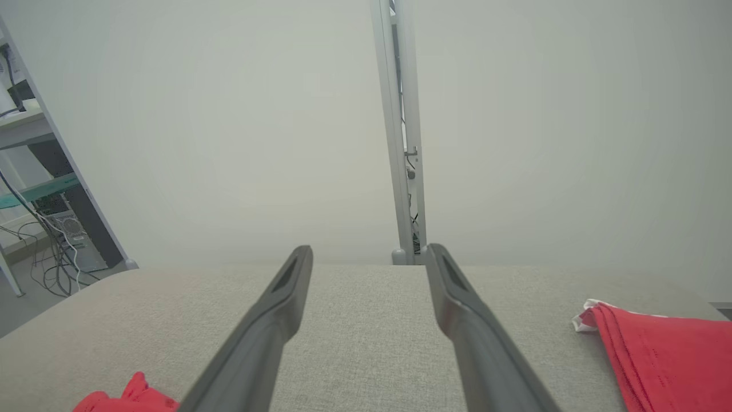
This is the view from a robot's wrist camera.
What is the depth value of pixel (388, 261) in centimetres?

76.2 centimeters

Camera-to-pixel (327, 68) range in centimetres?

59.9 centimeters

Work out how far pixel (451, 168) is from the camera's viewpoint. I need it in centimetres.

63.9 centimeters

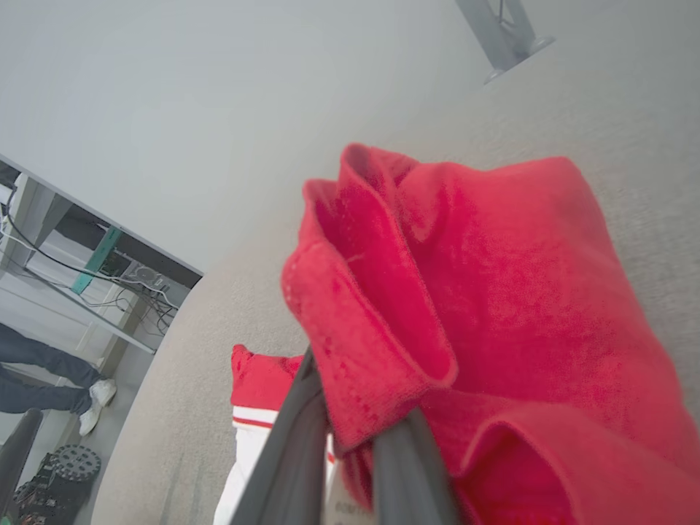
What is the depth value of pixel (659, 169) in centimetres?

17.4 centimeters

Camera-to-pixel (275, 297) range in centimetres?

38.9 centimeters

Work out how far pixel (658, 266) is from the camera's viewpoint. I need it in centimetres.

15.0 centimeters

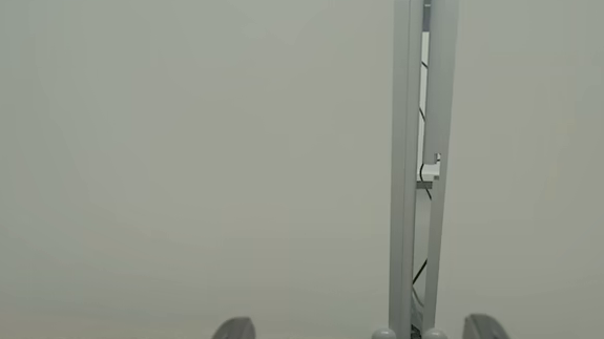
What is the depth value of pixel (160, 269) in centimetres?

79.8 centimeters

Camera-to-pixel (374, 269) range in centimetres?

73.1 centimeters

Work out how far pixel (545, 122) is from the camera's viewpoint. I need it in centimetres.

65.7 centimeters

